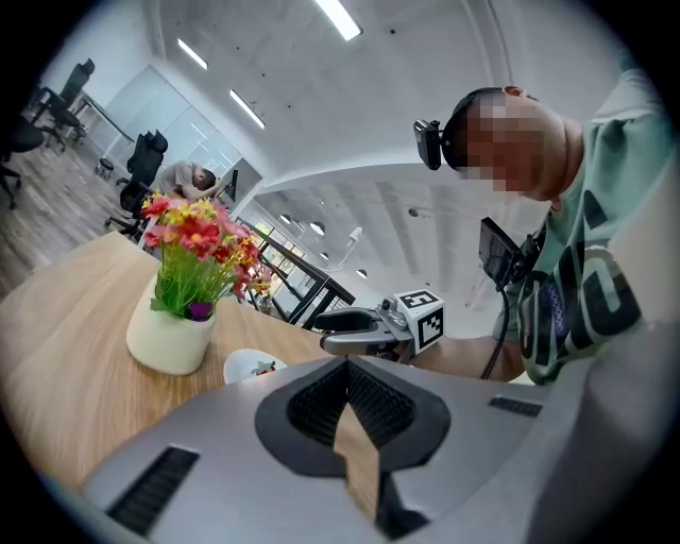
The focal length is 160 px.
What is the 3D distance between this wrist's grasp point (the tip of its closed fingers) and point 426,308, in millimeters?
158

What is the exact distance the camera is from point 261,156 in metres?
3.91

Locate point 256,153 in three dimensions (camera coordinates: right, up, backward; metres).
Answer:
(-2.527, 3.563, -3.779)

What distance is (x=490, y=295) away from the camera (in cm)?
367.9

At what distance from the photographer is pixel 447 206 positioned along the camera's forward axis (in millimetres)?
2787

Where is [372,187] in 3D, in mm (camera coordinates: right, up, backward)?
(766, 2178, -3742)

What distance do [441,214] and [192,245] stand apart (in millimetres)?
3947

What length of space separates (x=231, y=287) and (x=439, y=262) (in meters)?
5.33

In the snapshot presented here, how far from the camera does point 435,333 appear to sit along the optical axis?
0.719 ft

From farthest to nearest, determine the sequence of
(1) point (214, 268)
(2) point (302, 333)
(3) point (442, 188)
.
(3) point (442, 188) > (2) point (302, 333) > (1) point (214, 268)

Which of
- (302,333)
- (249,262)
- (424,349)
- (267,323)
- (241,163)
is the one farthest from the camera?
(241,163)

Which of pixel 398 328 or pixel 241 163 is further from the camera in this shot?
pixel 241 163

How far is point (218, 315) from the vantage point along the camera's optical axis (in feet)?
0.96

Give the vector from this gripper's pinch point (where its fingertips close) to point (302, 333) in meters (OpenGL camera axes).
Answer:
(-0.157, -0.170, -0.463)

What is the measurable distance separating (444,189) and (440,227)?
3.527ft

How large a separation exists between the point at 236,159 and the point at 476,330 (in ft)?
31.12

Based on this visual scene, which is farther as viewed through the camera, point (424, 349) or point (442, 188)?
point (442, 188)

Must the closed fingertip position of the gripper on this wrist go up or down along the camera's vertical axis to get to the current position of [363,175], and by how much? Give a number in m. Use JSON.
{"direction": "up", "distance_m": 1.134}

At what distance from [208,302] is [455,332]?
6.80 m

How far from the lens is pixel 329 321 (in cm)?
25.7

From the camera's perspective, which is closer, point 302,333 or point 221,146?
point 302,333

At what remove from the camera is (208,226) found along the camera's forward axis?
104 millimetres

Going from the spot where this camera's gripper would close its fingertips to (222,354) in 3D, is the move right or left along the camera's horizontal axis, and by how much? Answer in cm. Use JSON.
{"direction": "left", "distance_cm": 20.4}

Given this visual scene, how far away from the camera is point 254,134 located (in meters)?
3.48

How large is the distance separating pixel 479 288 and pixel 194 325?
5604 mm

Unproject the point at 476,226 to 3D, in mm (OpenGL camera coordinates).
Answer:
(2688, 938, -2603)

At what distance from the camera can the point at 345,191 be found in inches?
179.33
